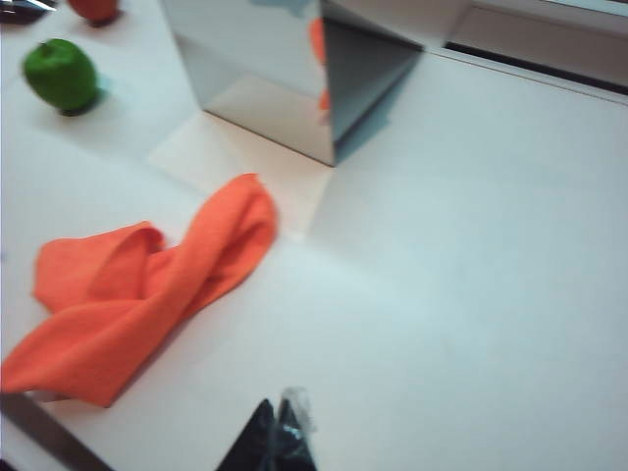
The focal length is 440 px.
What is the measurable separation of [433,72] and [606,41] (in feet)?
0.69

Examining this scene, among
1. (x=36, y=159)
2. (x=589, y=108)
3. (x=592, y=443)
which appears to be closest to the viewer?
(x=592, y=443)

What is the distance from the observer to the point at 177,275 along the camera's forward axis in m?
0.37

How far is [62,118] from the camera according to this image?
574mm

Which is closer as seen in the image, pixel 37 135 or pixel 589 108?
pixel 589 108

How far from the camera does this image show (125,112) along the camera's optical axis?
56.5 centimetres

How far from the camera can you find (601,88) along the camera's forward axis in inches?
19.38

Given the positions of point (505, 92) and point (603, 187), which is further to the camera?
point (505, 92)

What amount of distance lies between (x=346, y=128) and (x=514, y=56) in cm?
23.7

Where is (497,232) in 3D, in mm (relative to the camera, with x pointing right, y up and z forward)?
(164, 2, 411)

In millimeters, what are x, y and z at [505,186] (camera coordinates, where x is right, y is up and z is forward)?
(182, 46, 437)

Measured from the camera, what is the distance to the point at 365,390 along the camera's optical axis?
0.35m

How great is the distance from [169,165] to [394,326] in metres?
0.31

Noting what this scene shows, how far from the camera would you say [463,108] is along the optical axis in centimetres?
50.1

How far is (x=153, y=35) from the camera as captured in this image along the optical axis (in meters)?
0.65

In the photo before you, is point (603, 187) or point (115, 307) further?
point (603, 187)

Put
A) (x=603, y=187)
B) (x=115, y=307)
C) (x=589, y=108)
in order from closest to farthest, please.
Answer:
1. (x=115, y=307)
2. (x=603, y=187)
3. (x=589, y=108)

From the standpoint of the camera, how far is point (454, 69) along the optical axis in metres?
0.54

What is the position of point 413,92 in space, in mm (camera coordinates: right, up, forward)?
(110, 165, 524)

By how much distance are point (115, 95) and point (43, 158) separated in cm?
12.0

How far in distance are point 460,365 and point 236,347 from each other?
18.4 centimetres

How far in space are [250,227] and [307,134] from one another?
11.6 cm

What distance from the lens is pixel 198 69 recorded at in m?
0.49
